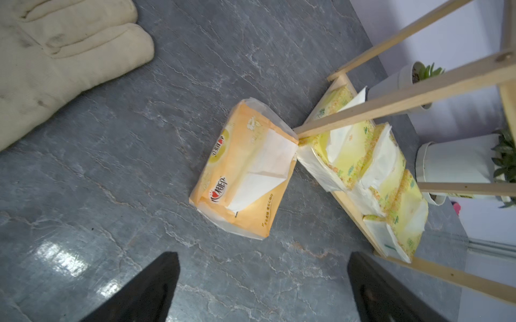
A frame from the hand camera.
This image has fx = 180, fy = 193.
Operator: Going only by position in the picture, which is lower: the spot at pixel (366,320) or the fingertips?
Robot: The spot at pixel (366,320)
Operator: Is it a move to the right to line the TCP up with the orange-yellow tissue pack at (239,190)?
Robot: No
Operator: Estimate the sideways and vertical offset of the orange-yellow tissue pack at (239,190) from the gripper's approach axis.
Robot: Left 0.024 meters; down 0.038 meters
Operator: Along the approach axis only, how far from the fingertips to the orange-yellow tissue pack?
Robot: 0.109 meters
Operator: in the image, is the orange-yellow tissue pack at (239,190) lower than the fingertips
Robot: No
